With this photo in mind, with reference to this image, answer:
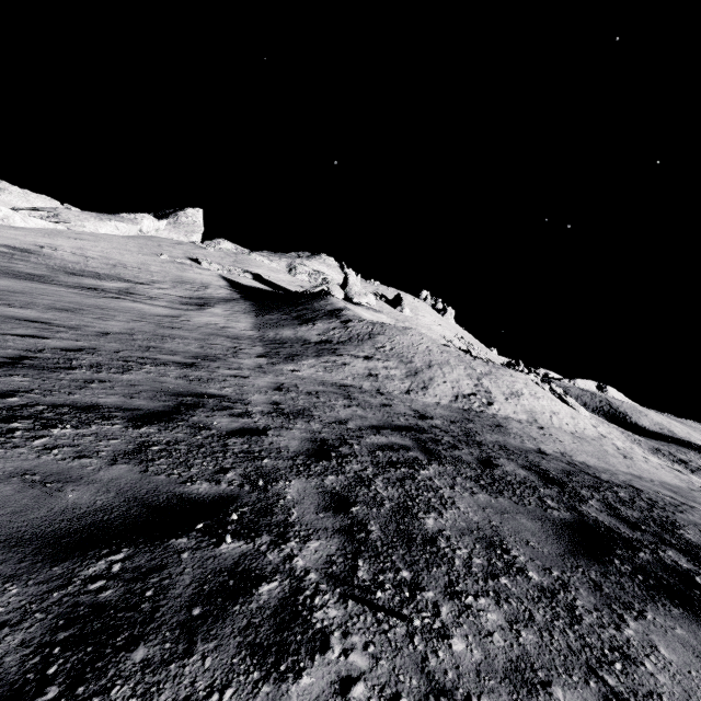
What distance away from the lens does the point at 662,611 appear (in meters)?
2.61

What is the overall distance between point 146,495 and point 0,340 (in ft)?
20.4

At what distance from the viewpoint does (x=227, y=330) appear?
15.8 metres

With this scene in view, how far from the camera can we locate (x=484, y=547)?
298cm

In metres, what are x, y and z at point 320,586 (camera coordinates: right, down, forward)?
(-0.17, 1.36, 2.02)

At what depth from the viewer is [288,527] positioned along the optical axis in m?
2.57

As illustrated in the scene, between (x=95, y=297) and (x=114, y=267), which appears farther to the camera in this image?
(x=114, y=267)

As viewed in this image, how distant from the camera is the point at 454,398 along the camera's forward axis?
14.1 metres

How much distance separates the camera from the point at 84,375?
5594 millimetres

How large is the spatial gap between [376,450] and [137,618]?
13.0 ft

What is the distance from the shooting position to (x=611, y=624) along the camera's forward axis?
230 cm

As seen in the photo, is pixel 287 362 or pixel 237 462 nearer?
pixel 237 462

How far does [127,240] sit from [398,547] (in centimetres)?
4121

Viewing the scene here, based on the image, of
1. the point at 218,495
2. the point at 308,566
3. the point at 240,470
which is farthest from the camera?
the point at 240,470

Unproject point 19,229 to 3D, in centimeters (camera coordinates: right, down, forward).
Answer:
(-2464, -900, 2606)

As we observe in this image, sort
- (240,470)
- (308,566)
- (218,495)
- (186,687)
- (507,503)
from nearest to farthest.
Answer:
(186,687), (308,566), (218,495), (240,470), (507,503)

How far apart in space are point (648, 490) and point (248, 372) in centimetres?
989

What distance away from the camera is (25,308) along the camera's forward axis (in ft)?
31.5

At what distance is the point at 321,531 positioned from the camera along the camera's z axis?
8.59 feet

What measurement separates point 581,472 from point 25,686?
28.4ft

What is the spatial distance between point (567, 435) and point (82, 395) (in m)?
15.7

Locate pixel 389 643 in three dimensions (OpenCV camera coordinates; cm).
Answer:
(19, 144, 173)

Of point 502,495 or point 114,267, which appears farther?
point 114,267
